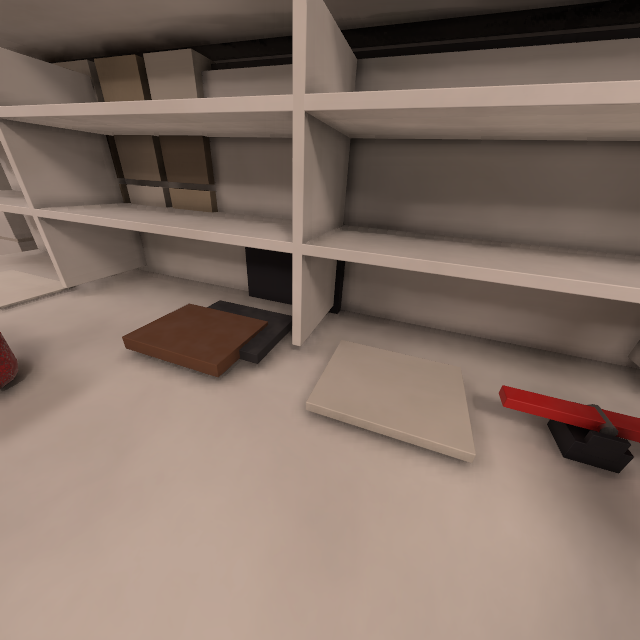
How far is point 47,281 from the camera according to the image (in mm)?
1037

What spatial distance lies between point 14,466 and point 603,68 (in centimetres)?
127.2

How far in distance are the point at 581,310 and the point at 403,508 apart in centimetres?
73.1

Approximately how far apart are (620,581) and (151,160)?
4.724ft

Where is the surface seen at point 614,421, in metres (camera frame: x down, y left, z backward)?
(0.170, -0.494, -0.448)

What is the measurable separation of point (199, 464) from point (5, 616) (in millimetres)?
215

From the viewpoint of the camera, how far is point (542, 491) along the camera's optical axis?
419 mm

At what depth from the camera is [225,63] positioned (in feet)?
2.625

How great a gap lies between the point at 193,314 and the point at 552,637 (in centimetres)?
85.7

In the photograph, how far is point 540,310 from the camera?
2.457 feet

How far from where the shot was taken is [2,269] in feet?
3.809

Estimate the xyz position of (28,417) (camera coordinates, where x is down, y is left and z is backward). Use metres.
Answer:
(0.180, 0.539, -0.493)

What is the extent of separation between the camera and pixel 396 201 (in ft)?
2.484

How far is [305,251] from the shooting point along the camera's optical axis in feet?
1.878

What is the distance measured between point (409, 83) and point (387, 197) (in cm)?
25.0

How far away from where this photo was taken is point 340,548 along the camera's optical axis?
0.341 meters

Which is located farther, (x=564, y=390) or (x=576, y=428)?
(x=564, y=390)

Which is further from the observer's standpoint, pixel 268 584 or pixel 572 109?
pixel 572 109

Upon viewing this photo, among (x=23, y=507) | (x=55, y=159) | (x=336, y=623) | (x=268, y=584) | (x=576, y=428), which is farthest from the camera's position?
(x=55, y=159)

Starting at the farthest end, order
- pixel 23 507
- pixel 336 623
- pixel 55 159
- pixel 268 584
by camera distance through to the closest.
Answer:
pixel 55 159 > pixel 23 507 > pixel 268 584 > pixel 336 623

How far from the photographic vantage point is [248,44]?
79.5 cm

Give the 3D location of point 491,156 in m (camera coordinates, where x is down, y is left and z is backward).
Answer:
(-0.396, -0.415, -0.646)
